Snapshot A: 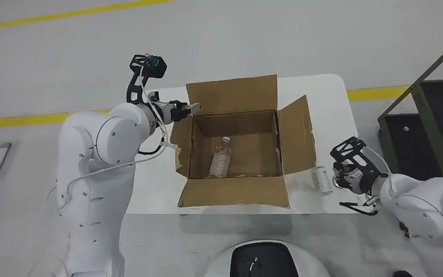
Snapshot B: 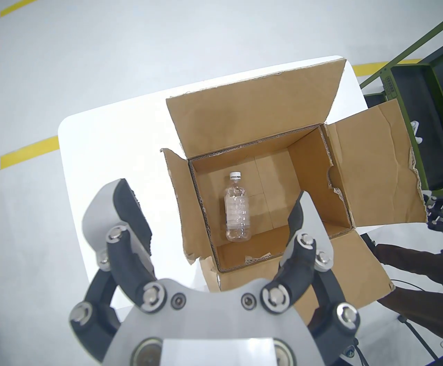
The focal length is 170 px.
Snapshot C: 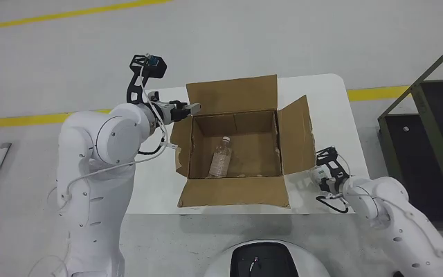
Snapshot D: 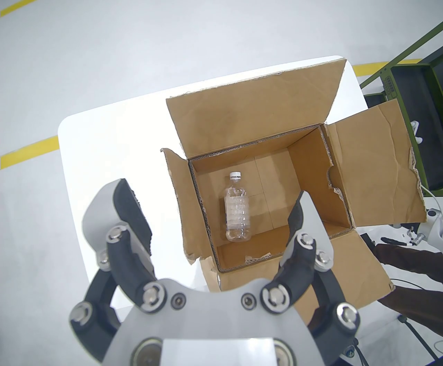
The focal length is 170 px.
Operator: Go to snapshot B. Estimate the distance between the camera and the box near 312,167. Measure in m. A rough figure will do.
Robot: Approximately 0.42 m.
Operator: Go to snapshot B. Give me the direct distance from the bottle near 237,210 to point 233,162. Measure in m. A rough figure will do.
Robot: About 0.14 m.
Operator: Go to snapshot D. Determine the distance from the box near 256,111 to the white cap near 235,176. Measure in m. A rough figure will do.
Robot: Roughly 0.19 m.
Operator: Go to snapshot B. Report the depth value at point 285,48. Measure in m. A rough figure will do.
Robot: Looks like 1.23 m.
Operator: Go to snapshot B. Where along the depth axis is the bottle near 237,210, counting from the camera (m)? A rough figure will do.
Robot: 0.43 m from the camera.
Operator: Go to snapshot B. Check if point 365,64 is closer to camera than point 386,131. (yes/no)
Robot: no
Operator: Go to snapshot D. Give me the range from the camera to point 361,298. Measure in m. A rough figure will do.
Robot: Close to 0.25 m.
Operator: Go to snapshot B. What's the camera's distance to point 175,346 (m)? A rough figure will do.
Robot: Its depth is about 0.05 m.
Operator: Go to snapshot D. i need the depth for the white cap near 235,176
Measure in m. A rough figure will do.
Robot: 0.45 m or so.
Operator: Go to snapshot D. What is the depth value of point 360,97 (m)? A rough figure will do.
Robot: The camera is 0.53 m from point 360,97.
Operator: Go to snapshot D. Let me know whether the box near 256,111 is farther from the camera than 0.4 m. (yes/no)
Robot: no
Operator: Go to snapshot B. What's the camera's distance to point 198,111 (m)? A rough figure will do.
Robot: Its depth is about 0.26 m.
